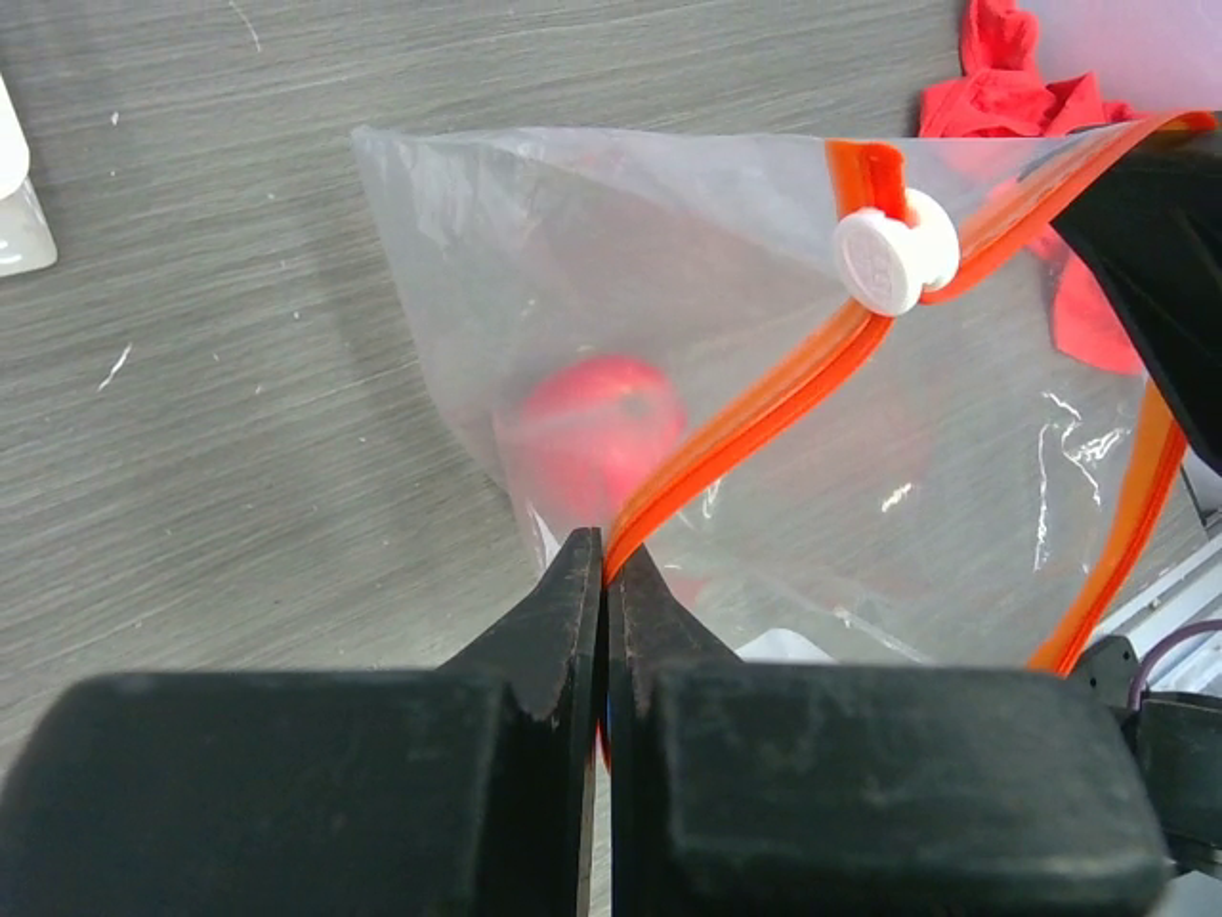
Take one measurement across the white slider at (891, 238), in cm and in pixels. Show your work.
Actual size ≈ 1.3 cm
Edges: (876, 208), (919, 295)
Apparent size = √((919 - 876)² + (295 - 208)²) = 97 px
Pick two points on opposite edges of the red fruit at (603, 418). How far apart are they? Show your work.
Actual size ≈ 10.4 cm
Edges: (529, 502), (651, 365)
Apparent size = √((651 - 529)² + (502 - 365)²) = 183 px
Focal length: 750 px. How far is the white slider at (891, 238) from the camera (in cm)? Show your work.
Distance = focal length × actual size / apparent size = 750 × 1.3 / 97 = 10.1 cm
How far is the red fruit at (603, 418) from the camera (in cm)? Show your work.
Distance = focal length × actual size / apparent size = 750 × 10.4 / 183 = 42.6 cm
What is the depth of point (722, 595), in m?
0.437
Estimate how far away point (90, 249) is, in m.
0.346
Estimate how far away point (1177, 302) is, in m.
0.152
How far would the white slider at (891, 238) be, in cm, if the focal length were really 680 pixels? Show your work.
Distance = focal length × actual size / apparent size = 680 × 1.3 / 97 = 9.1 cm
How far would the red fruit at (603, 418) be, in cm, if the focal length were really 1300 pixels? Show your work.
Distance = focal length × actual size / apparent size = 1300 × 10.4 / 183 = 73.9 cm
